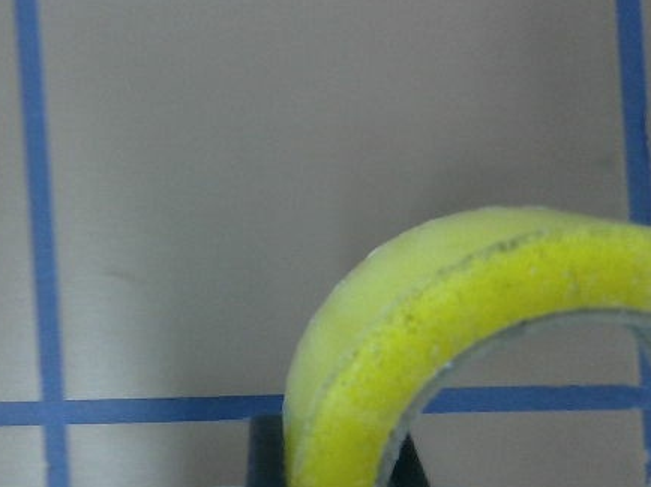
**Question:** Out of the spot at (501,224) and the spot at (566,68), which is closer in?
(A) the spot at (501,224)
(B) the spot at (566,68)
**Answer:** A

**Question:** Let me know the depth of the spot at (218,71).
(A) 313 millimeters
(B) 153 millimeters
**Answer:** A

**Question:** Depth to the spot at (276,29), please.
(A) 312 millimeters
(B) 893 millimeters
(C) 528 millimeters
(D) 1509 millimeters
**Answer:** A

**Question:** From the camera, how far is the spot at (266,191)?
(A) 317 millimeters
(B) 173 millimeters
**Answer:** A

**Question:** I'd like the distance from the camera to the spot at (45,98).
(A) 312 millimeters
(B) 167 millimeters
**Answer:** A

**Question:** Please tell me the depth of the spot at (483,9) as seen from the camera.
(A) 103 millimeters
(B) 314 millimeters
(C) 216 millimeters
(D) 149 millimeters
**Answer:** B

